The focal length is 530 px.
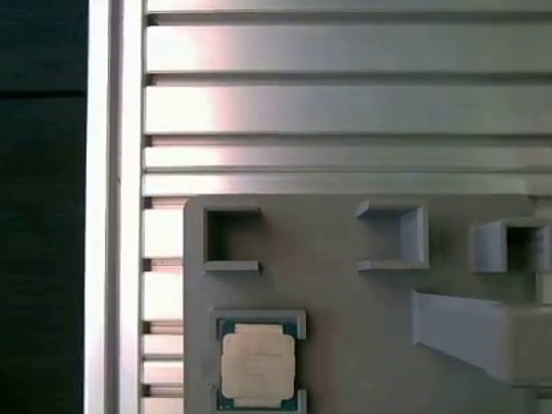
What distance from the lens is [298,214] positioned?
33.1cm

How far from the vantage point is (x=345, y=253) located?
32.8cm

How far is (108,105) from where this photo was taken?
1.125ft

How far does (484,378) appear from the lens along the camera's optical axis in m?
0.321

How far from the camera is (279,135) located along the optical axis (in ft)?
1.128

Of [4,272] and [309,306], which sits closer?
[309,306]

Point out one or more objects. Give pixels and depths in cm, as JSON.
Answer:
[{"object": "fixture plate", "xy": [363, 372], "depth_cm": 31.9}, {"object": "cpu", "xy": [257, 362], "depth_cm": 30.3}]

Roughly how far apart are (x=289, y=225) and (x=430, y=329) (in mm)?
103

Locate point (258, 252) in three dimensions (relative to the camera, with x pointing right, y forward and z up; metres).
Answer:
(-0.011, 0.328, -0.028)

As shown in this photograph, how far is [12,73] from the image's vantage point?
3.997ft

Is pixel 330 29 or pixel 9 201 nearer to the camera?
pixel 330 29

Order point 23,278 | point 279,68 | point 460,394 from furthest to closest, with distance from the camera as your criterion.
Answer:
point 23,278 → point 279,68 → point 460,394

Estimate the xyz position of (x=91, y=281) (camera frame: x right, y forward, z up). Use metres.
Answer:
(-0.118, 0.329, -0.048)

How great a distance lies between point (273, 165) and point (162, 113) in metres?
0.079

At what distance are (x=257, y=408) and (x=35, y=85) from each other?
1.130 meters

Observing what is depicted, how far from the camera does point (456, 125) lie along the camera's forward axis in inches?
13.58

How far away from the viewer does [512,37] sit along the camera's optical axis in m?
0.352

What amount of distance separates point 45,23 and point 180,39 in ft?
3.437
